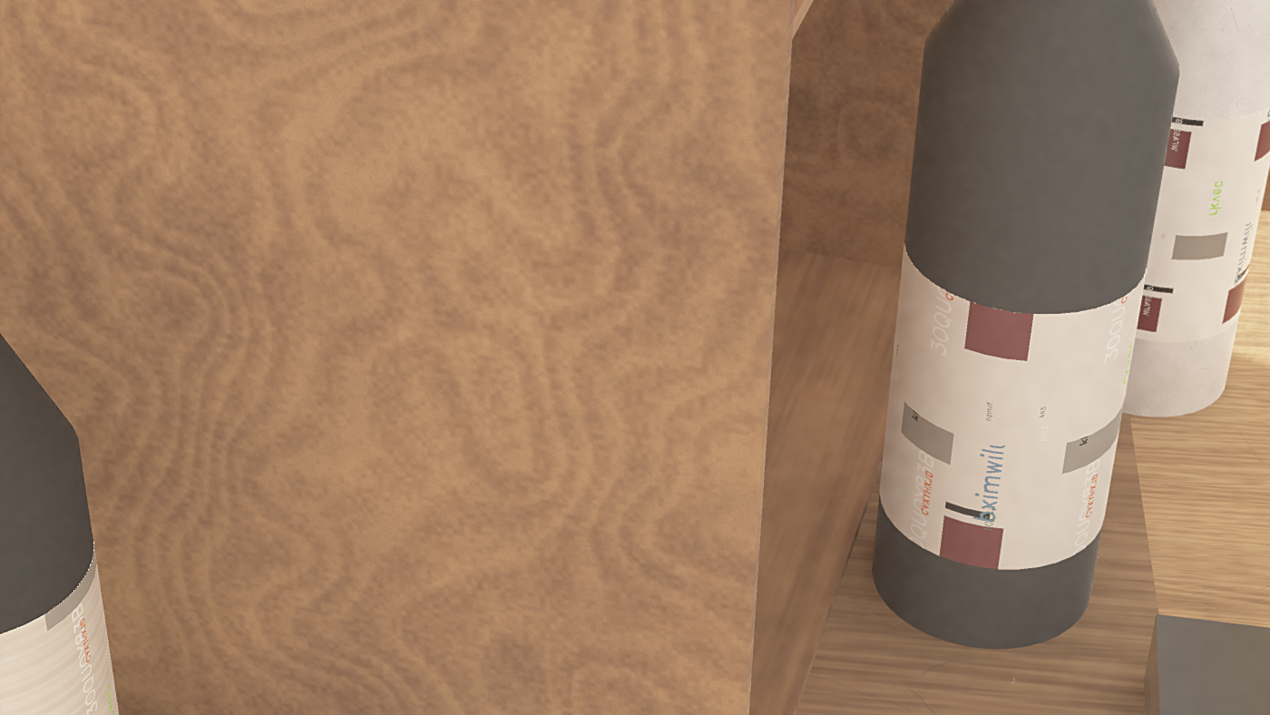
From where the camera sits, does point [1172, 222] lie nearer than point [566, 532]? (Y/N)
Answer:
N
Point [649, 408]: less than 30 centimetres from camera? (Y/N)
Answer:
N
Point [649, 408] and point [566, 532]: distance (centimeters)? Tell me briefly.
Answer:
Roughly 5.9 centimetres in a straight line.
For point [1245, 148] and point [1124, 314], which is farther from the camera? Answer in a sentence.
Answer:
The farther one is point [1245, 148].
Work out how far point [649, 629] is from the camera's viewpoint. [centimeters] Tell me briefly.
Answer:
Around 72.0 centimetres.
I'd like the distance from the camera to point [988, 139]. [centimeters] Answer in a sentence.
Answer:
It's 76.7 centimetres away.
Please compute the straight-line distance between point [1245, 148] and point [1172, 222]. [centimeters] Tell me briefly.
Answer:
Roughly 4.3 centimetres.
